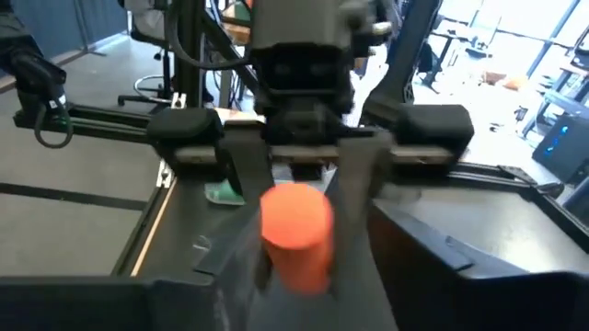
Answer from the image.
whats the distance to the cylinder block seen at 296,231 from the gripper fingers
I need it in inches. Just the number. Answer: 0.4
